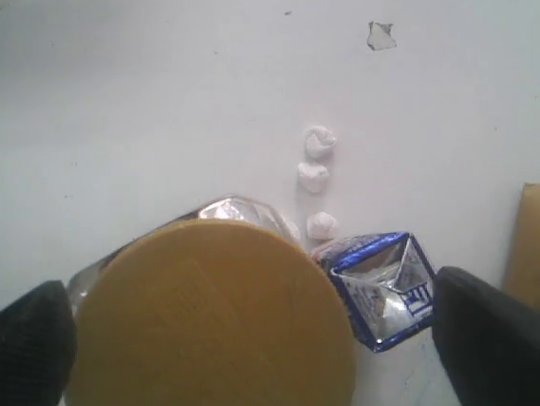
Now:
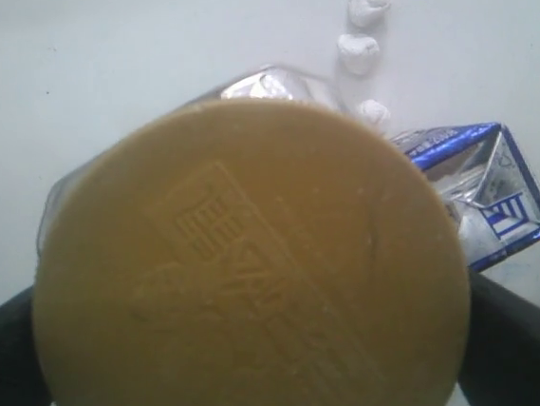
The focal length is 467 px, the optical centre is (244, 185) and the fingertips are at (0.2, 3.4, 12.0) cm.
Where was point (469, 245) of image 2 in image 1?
[392, 320]
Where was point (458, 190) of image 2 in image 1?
[382, 279]
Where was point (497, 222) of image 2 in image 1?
[411, 303]
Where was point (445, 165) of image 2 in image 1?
[372, 261]
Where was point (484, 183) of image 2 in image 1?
[400, 274]
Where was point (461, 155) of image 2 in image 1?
[382, 254]
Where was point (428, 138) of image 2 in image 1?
[361, 241]
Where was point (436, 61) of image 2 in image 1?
[372, 185]
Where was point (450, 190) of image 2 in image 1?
[376, 279]
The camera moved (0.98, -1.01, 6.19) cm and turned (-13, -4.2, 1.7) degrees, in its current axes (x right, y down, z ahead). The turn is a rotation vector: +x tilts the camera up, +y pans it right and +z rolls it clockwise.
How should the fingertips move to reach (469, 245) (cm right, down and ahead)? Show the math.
Match in image 1: (392, 320)
Lens distortion: small
Without the rotation = (392, 320) rotated by (13, 4.2, -1.7) degrees = (427, 208)
Shift in x = 427 − 469 = -42 px
Pixels from centre = 427 − 244 = 183 px
Depth = (focal length × move right − pixels from centre × move ahead) ÷ shift = (467 × 0.98 − 183 × 6.19) ÷ (-42) = (457.66 − 1132.77) ÷ (-42) = -675.11 ÷ (-42) = 16.1 cm
Right of the camera = (x − centre x) × depth ÷ focal length = (469 − 244) × 16.1 ÷ 467 = 7.8 cm
Down from the camera = (y − centre y) × depth ÷ focal length = (245 − 185) × 16.1 ÷ 467 = 2.1 cm
Offset = (right, down, depth) − fingertips = (7.8, 2.1, 16.1) − (0.2, 3.4, 12.0) = (7.6, -1.3, 4.1) cm
Between the fingers? no
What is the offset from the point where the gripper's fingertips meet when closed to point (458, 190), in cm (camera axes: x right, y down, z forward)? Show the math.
Match in image 1: (382, 279)
Lens distortion: small
Without the rotation = (382, 279) rotated by (13, 4.2, -1.7) degrees = (418, 168)
Shift in x = 418 − 458 = -40 px
Pixels from centre = 418 − 244 = 174 px
Depth = (focal length × move right − pixels from centre × move ahead) ÷ shift = (467 × 0.98 − 174 × 6.19) ÷ (-40) = (457.66 − 1077.06) ÷ (-40) = -619.4 ÷ (-40) = 15.5 cm
Right of the camera = (x − centre x) × depth ÷ focal length = (458 − 244) × 15.5 ÷ 467 = 7.1 cm
Down from the camera = (y − centre y) × depth ÷ focal length = (190 − 185) × 15.5 ÷ 467 = 0.2 cm
Offset = (right, down, depth) − fingertips = (7.1, 0.2, 15.5) − (0.2, 3.4, 12.0) = (6.9, -3.2, 3.5) cm
Between the fingers? no
